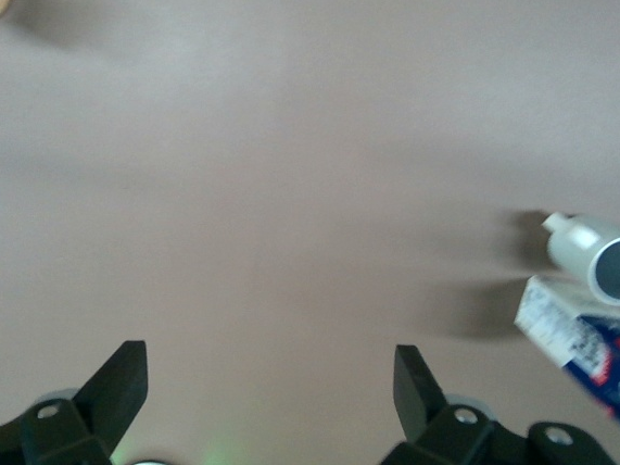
I need to line up with the dark blue milk carton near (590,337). How far sideways?
A) left: 32.9 cm B) right: 32.9 cm
B)
Depth estimate for the dark blue milk carton, please.
A) 45.4 cm B) 168.4 cm C) 324.1 cm D) 87.5 cm
A)
